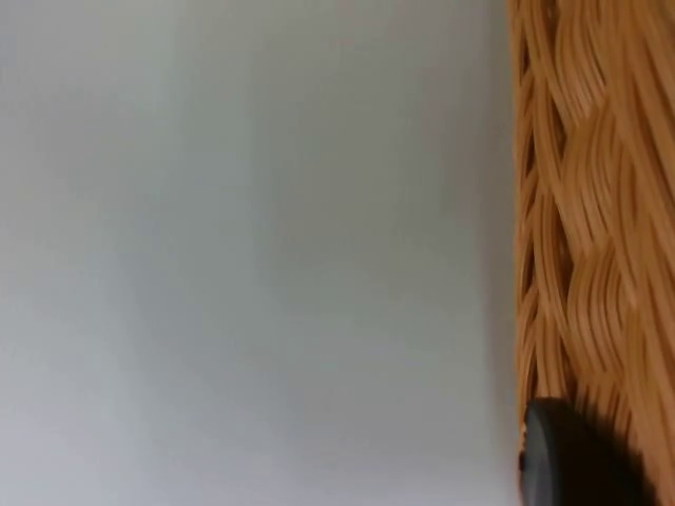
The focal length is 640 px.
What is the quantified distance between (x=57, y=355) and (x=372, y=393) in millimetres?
104

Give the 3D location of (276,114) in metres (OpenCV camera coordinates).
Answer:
(-0.021, -0.049, 0.211)

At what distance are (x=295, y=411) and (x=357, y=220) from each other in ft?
0.226

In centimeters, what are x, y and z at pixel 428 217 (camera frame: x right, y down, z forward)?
(3.1, -1.7, 22.7)

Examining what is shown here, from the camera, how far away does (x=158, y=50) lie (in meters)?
0.200

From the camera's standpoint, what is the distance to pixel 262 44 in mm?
208

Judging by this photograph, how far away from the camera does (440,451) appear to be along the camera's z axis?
0.778 ft

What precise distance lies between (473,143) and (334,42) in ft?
0.193

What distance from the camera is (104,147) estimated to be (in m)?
0.200

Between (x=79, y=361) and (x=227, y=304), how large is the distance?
0.159 ft

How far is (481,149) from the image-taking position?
22.9 centimetres

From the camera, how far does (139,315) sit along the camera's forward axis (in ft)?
0.679

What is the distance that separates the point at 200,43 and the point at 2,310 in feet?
0.333

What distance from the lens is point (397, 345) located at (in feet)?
0.751

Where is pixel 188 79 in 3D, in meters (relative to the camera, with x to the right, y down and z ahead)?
(-0.048, -0.058, 0.203)

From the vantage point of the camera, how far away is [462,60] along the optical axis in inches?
8.81

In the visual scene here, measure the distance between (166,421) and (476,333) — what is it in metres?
0.112

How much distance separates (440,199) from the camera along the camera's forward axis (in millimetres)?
227
